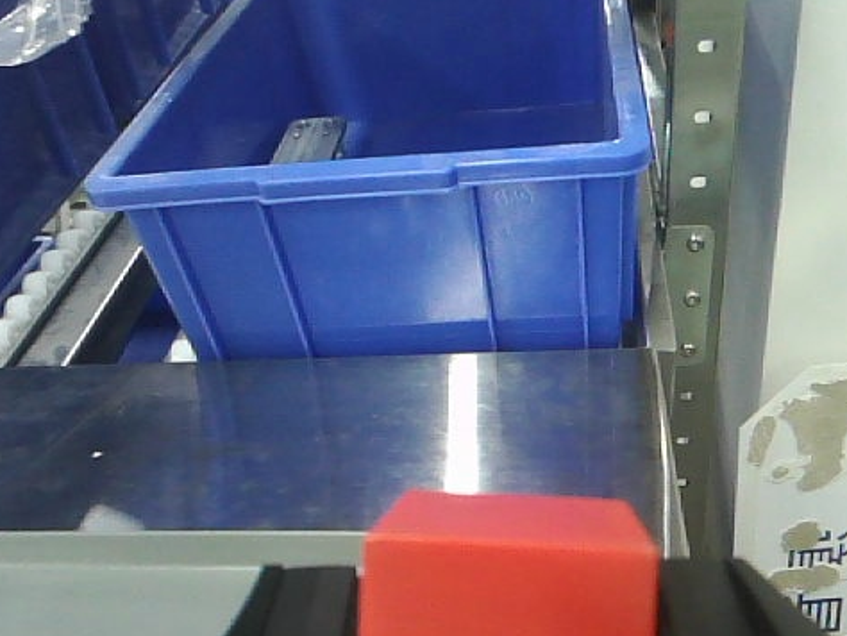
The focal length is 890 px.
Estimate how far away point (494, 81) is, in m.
0.930
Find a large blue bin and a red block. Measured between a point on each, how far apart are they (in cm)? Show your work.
Large blue bin: pixel (472, 225), depth: about 54.5 cm
Red block: pixel (508, 608), depth: about 9.6 cm
Offset in the image plane: about 12.0 cm
Depth offset = 54.5 - 9.6 = 44.9 cm
Straight-line distance = sqrt(offset in the image plane^2 + depth offset^2) = sqrt(12.0^2 + 44.9^2) = 46.5 cm
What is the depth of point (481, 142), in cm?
90.8
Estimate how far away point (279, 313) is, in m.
0.603
